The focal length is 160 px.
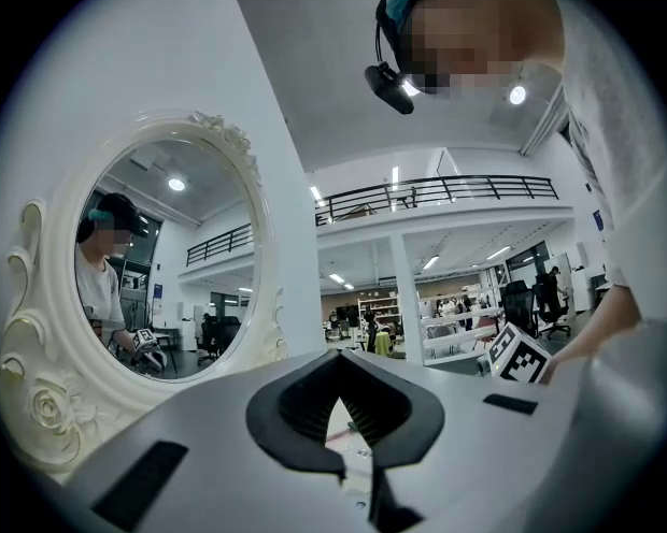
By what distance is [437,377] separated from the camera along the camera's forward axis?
0.193ft

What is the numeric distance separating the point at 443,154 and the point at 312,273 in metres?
4.905

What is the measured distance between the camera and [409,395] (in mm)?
50

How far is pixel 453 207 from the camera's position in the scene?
2657 mm

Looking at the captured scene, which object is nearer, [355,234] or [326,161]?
[355,234]

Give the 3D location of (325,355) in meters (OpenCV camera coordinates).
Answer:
(-0.005, 0.057, 0.097)

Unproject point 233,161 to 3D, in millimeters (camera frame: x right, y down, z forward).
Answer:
(-304, -320, 401)

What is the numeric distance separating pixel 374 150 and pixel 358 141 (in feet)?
1.637

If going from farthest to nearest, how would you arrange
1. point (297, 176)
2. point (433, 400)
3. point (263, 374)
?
point (297, 176)
point (263, 374)
point (433, 400)

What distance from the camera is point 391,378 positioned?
0.214ft

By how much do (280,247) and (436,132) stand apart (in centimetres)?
482.2

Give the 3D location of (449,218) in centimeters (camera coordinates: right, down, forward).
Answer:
(226.3, -94.9, 271.0)

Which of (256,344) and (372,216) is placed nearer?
(256,344)

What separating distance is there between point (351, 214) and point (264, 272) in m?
3.086

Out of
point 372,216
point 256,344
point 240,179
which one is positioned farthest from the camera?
point 372,216

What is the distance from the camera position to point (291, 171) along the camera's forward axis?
828 mm

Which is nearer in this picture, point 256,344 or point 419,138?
point 256,344

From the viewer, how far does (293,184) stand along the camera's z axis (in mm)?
836

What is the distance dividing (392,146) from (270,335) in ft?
15.542

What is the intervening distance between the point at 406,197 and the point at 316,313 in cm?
339.2

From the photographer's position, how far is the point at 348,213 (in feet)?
10.682

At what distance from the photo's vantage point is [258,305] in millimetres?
450

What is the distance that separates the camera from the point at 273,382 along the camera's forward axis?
64 mm
